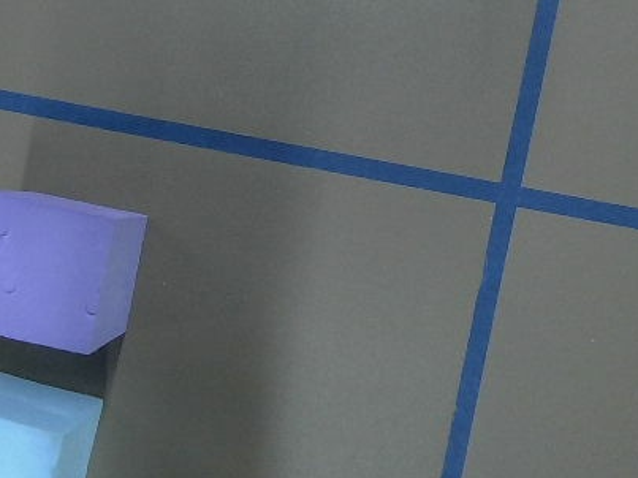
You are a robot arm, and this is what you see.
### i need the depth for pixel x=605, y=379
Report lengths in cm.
~36.9 cm

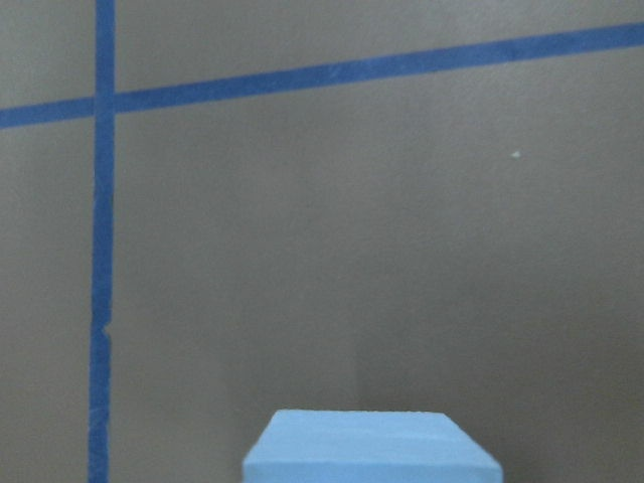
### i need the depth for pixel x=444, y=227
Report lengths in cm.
~18.9 cm

